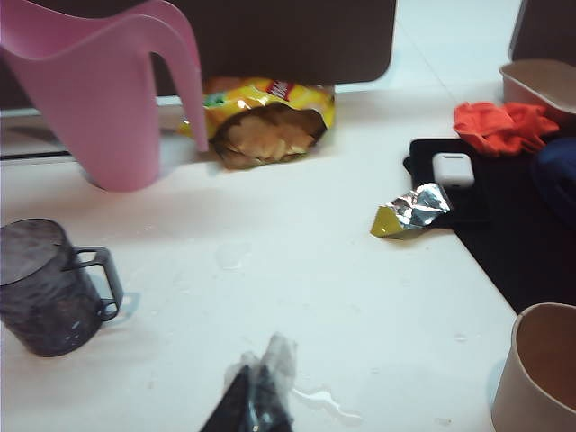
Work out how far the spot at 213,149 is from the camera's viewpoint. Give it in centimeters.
The spot at 213,149 sits about 60.0 centimeters away.
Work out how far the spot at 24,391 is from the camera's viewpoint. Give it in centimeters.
The spot at 24,391 sits about 33.5 centimeters away.
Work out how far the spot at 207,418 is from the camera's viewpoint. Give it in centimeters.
The spot at 207,418 sits about 31.0 centimeters away.
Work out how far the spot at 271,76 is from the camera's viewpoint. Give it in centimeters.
The spot at 271,76 sits about 65.4 centimeters away.
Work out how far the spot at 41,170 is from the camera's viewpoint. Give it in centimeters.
The spot at 41,170 sits about 58.2 centimeters away.
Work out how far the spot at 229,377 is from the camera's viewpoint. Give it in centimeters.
The spot at 229,377 sits about 33.5 centimeters away.
